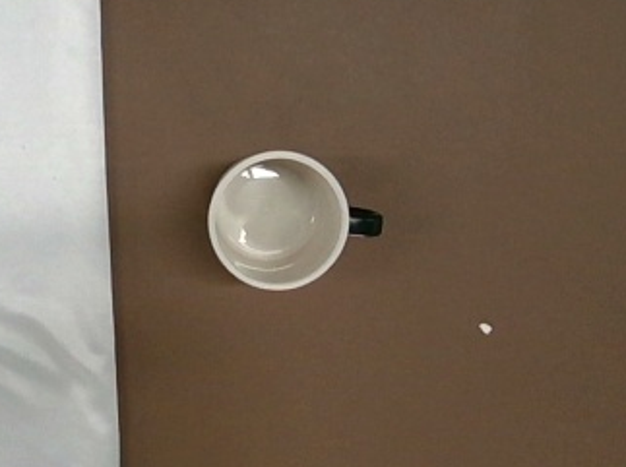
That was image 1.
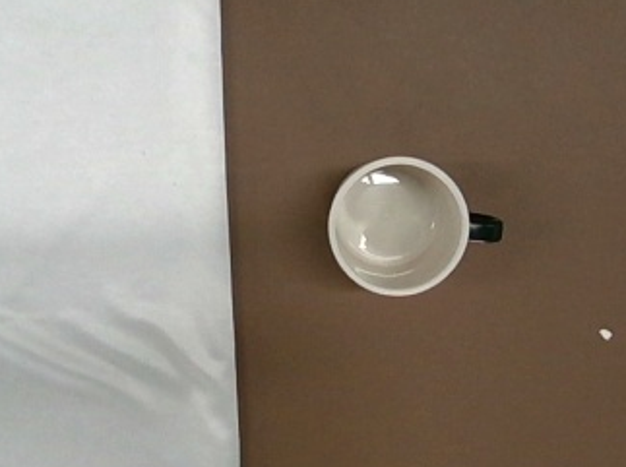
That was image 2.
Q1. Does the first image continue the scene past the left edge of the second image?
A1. no

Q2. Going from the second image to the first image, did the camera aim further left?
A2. no

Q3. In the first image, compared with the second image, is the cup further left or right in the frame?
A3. left

